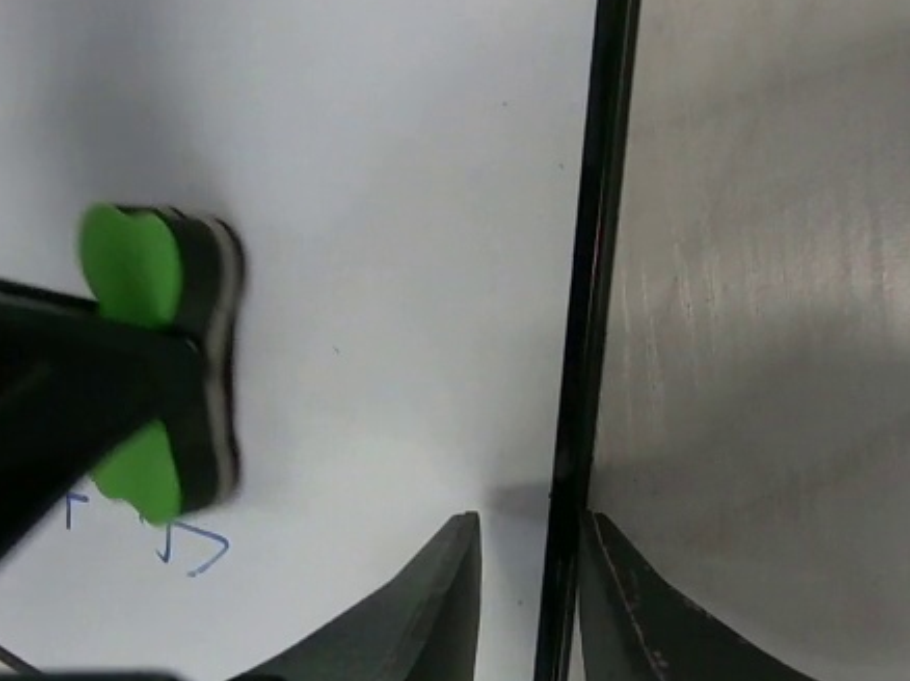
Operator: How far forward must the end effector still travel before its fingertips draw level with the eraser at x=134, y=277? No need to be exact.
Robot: Roughly 6 cm.
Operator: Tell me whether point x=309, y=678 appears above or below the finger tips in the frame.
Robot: Below.
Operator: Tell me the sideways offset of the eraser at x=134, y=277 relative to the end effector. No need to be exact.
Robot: 9 cm to the left.
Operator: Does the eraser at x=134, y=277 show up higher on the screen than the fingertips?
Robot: Yes.
